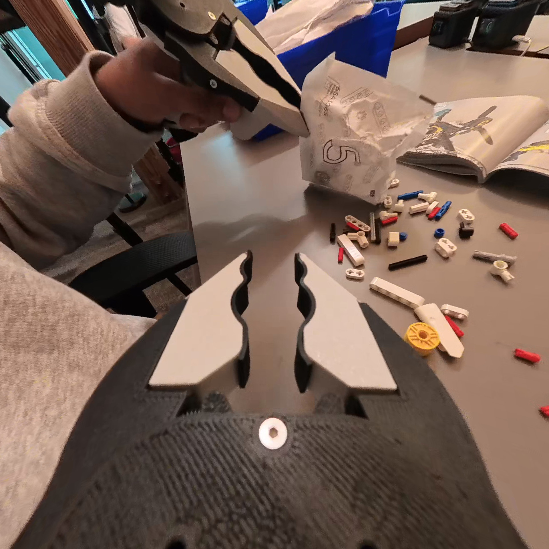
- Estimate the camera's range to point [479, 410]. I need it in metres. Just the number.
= 0.130
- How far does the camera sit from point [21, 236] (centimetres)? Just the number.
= 25.0
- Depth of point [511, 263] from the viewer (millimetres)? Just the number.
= 172
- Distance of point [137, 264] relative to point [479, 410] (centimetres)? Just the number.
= 39.4
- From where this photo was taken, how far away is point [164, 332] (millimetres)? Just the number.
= 79
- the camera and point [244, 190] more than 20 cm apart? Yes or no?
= yes
